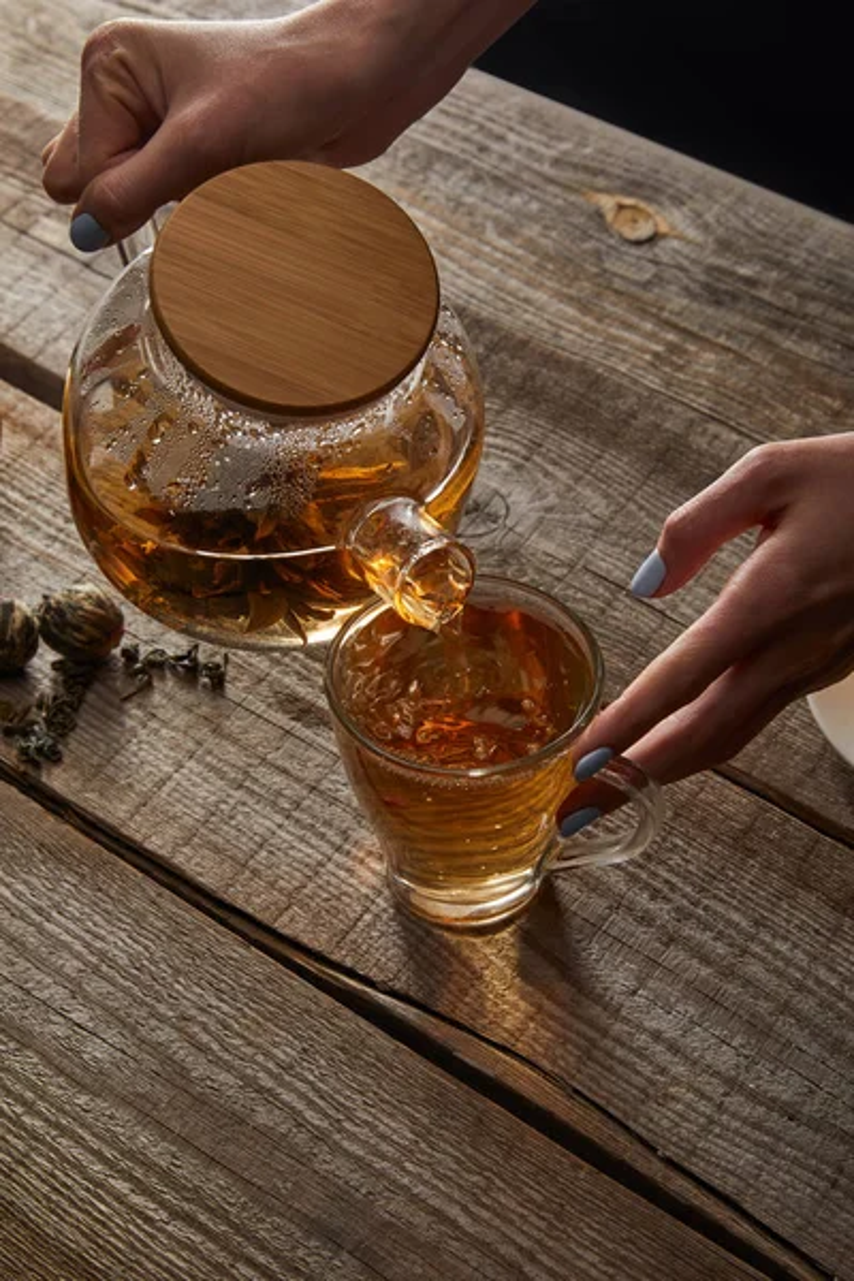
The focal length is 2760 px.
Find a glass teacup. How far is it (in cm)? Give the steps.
Location: (477, 750)
Edge pixels: (383, 605), (532, 895)
Span in pixels = √((532 − 383)² + (895 − 605)²) = 326 px
Actual span ≈ 10.1 cm
Depth = focal length × actual span / span in pixels = 2760 × 10.1 / 326 = 85.5 cm
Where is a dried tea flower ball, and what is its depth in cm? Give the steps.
Location: (82, 622)
Edge pixels: (39, 613), (122, 630)
Span in pixels = √((122 − 39)² + (630 − 613)²) = 85 px
Actual span ≈ 2.9 cm
Depth = focal length × actual span / span in pixels = 2760 × 2.9 / 85 = 94.2 cm
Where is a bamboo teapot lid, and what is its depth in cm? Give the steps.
Location: (295, 287)
Edge pixels: (152, 257), (434, 319)
Span in pixels = √((434 − 152)² + (319 − 257)²) = 289 px
Actual span ≈ 8.5 cm
Depth = focal length × actual span / span in pixels = 2760 × 8.5 / 289 = 81.2 cm
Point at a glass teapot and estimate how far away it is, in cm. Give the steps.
Location: (278, 415)
Edge pixels: (265, 645), (291, 163)
Span in pixels = √((291 − 265)² + (645 − 163)²) = 483 px
Actual span ≈ 14.6 cm
Depth = focal length × actual span / span in pixels = 2760 × 14.6 / 483 = 83.4 cm
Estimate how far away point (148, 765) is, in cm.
92.2
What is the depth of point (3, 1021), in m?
0.862
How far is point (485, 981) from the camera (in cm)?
87.8
